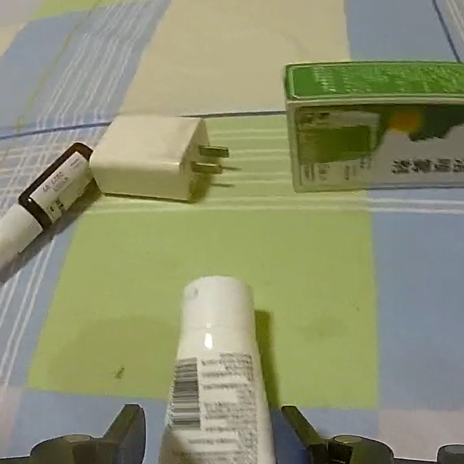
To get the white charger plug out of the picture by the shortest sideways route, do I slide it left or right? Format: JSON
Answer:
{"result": "left"}
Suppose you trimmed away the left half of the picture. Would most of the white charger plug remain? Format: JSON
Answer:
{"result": "no"}
